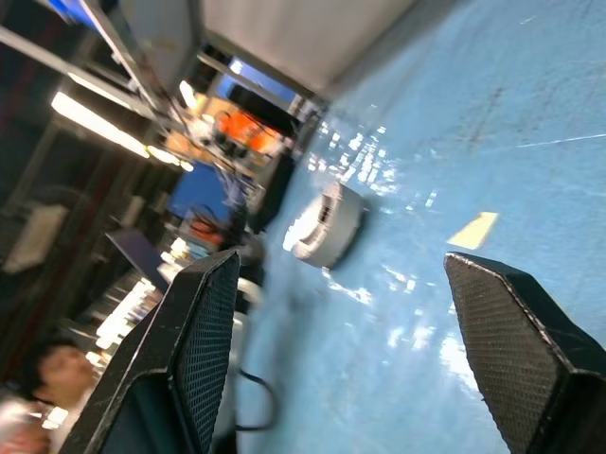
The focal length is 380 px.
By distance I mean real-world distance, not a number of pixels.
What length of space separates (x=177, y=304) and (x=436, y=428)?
0.16 m

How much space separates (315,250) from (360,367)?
5.45 inches

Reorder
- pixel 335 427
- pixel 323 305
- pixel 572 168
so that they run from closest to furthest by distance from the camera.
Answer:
pixel 572 168 < pixel 335 427 < pixel 323 305

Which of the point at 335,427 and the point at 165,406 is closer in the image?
the point at 165,406

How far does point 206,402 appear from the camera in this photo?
77 mm

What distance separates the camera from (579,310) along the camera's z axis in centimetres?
14.5

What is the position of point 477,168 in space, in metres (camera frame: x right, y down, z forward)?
(0.119, -0.041, 0.249)

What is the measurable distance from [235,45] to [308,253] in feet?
3.18

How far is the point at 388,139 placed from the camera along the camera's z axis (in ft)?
1.37

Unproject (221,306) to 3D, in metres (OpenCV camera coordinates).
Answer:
(-0.018, 0.018, 0.088)

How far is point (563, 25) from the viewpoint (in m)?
0.24

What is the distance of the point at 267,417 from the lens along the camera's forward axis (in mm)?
353

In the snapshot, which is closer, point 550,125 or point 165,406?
point 165,406

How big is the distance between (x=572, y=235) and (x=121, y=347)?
0.18 m

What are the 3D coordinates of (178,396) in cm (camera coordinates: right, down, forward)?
(-2.1, 2.9, 6.4)

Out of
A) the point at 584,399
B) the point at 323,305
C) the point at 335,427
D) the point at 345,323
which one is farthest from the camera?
the point at 323,305

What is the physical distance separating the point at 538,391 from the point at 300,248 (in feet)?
1.09

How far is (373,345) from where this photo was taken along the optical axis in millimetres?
257

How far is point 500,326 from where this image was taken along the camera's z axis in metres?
0.08

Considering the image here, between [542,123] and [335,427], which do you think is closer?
[542,123]

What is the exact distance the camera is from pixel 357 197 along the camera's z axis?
38.3 centimetres

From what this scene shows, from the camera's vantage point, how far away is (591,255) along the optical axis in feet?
0.50

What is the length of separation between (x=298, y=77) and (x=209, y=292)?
1.15 metres
